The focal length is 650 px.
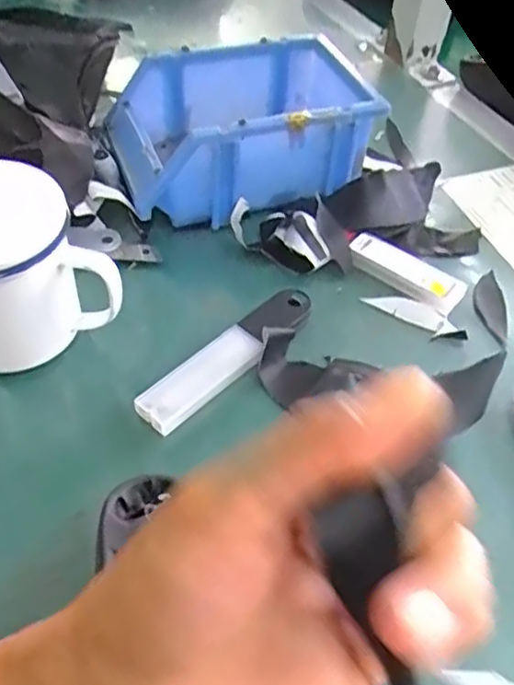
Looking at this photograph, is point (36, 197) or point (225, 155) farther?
point (225, 155)

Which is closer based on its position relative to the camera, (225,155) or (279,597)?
(279,597)

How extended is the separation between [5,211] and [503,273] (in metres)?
0.325

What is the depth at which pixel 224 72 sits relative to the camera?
513 millimetres

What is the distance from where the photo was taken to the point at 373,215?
1.523ft

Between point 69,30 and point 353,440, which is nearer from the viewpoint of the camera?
point 353,440

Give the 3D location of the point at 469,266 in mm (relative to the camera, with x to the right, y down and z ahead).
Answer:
(149, -53, 457)

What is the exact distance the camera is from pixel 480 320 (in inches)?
16.49

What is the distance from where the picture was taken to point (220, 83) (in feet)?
1.699

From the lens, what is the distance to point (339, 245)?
1.457 ft

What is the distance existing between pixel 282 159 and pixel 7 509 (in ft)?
0.947

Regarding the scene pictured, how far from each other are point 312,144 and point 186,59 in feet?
0.405

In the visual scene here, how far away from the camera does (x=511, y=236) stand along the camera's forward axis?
47.9 centimetres

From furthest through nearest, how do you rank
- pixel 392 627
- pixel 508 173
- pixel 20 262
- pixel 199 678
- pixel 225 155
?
pixel 508 173 > pixel 225 155 > pixel 20 262 > pixel 199 678 > pixel 392 627

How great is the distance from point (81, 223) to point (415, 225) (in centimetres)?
23.8

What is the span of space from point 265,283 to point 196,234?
0.074 metres

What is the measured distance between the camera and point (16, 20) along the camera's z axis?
66.9 cm

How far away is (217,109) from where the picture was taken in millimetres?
531

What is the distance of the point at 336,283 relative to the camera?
436mm

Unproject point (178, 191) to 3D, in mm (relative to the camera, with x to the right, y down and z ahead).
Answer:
(-53, -102, 440)

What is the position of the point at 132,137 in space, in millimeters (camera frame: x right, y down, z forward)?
(-90, -148, 469)

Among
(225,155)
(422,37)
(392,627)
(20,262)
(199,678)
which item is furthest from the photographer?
(422,37)

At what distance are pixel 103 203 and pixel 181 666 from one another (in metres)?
0.371
